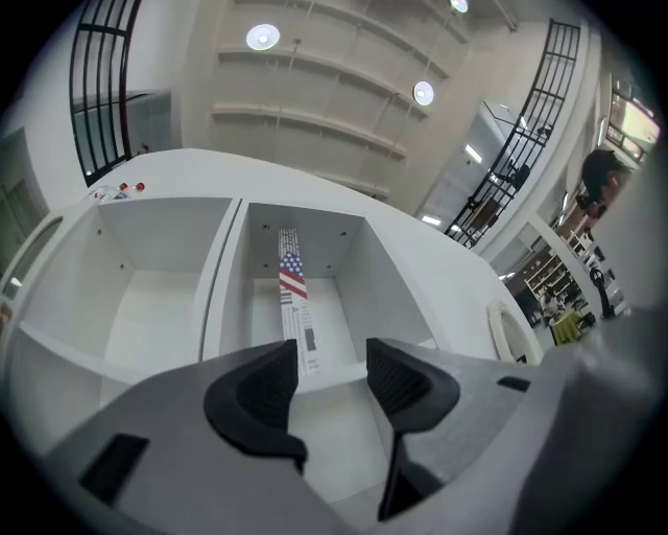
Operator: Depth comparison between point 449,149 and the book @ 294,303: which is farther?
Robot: Point 449,149 is the more distant one.
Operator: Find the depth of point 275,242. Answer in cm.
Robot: I'd estimate 36.0 centimetres.
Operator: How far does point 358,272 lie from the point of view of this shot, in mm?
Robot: I'd estimate 384 millimetres.
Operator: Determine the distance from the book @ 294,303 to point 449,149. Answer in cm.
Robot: I'd say 566.8 centimetres.
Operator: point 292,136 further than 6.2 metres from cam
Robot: Nope.
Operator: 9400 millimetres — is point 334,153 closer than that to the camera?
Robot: Yep.
